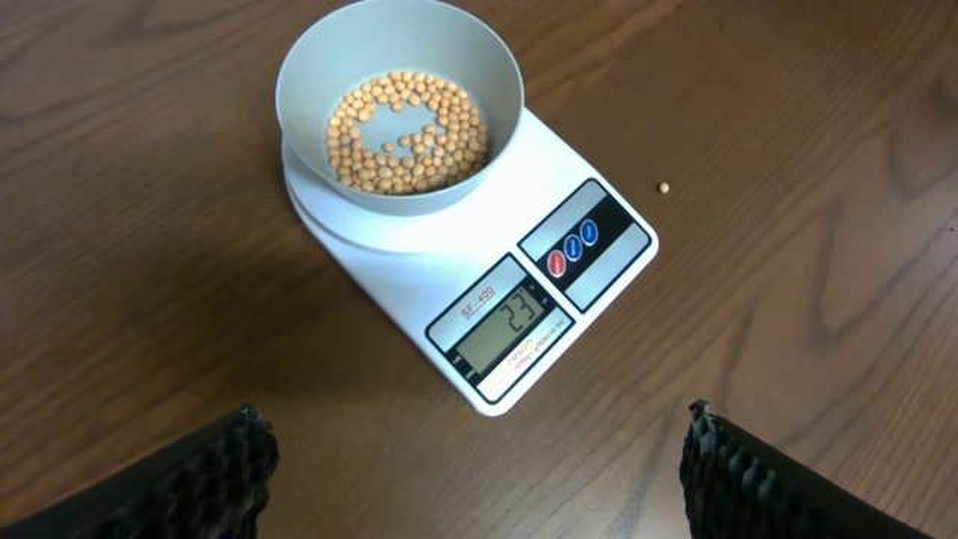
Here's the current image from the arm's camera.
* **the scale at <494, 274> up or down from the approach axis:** down
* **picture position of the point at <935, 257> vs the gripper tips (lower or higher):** higher
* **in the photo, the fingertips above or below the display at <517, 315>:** below
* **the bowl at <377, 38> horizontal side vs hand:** left
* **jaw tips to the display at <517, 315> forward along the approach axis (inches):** 6.4
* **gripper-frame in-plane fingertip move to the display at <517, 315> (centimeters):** 2.0 right, 7.0 down
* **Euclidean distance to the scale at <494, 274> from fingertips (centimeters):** 18.3
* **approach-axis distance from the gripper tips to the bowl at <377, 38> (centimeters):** 22.7
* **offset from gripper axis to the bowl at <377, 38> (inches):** 2.3 left, 2.7 up
